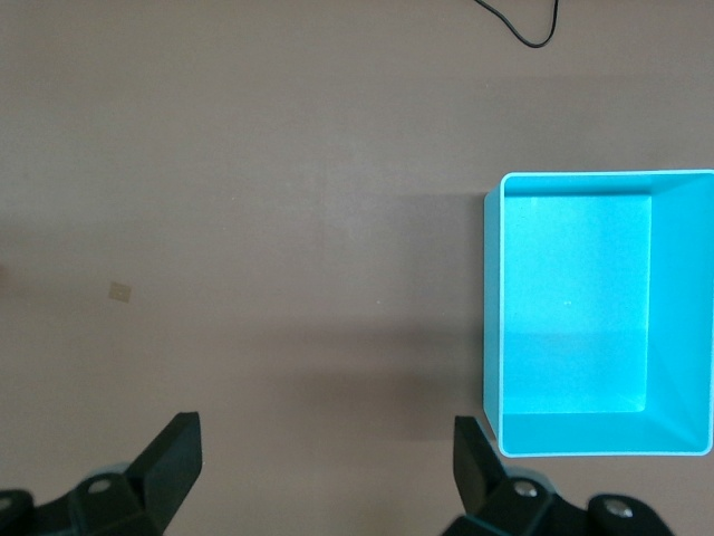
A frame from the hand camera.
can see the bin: Y
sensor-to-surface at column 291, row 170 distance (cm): 57.6
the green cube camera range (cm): not found
